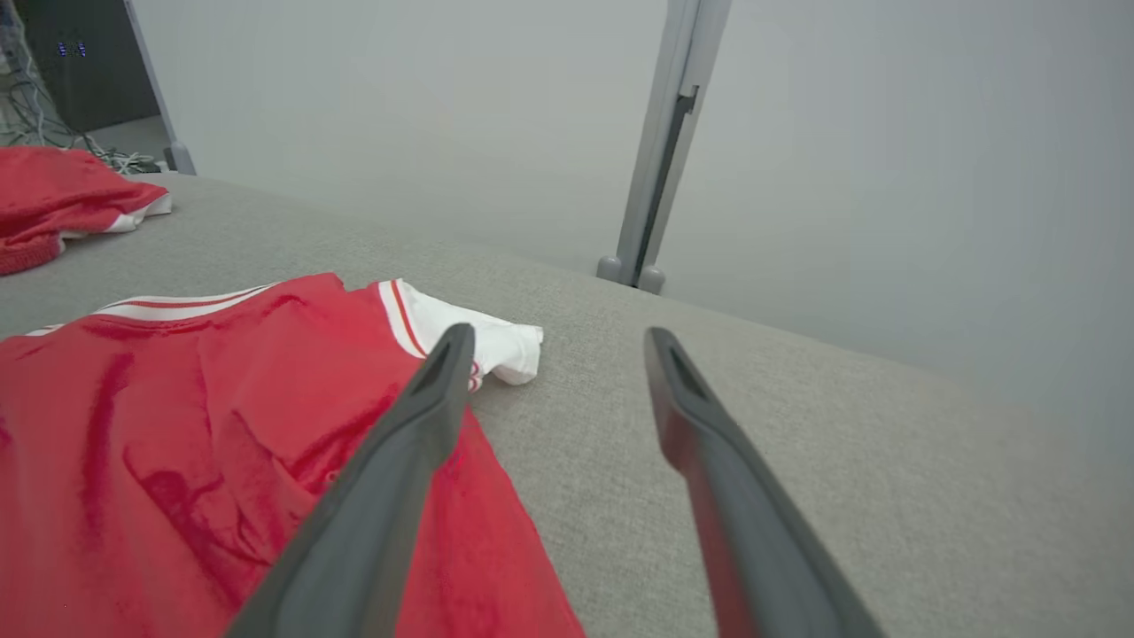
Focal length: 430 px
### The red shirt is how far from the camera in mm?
182

